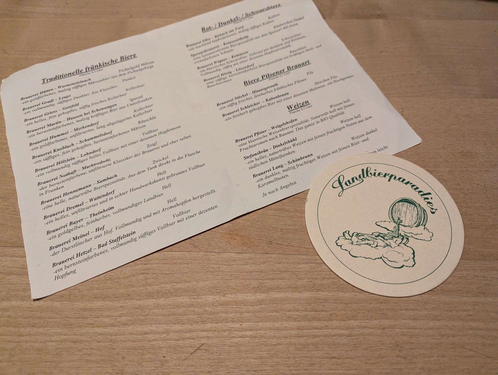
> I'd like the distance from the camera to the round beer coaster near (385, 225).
Approximately 11.2 in
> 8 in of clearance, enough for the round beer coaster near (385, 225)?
Yes
